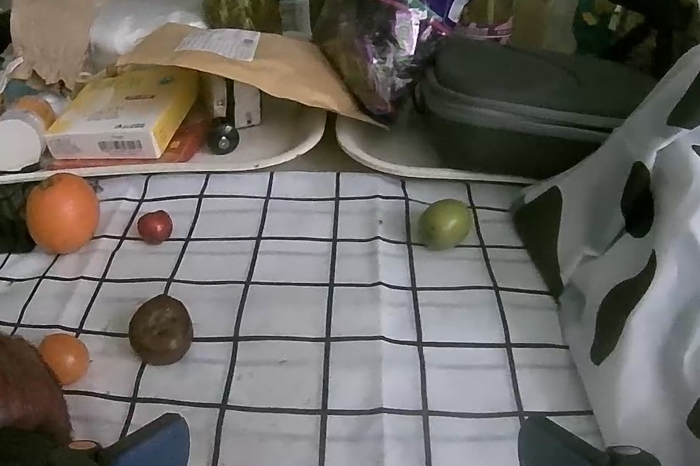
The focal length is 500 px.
(1) If this picture were rotated 90 degrees clockwise, which of the brown fruit near (160,330) or the green fruit near (445,224) would be further left?
Solution: the brown fruit
(2) In a horizontally flipped copy of this photo, which side would the small red fruit near (155,227) be on compared with the green fruit near (445,224), left or right?
Solution: right
